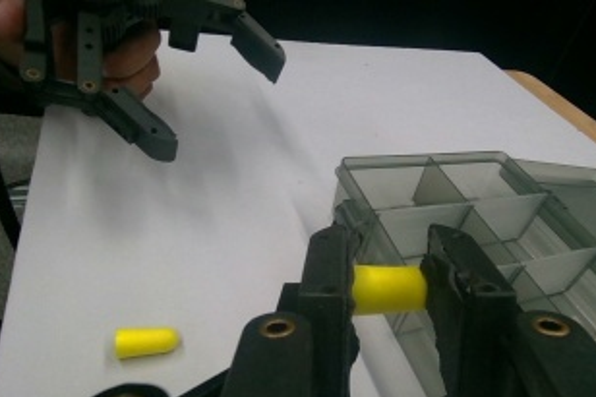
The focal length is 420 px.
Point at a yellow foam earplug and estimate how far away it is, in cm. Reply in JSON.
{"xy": [389, 285], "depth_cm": 10.1}
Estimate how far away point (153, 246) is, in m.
0.229
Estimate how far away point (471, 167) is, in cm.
29.6
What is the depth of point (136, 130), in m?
0.211
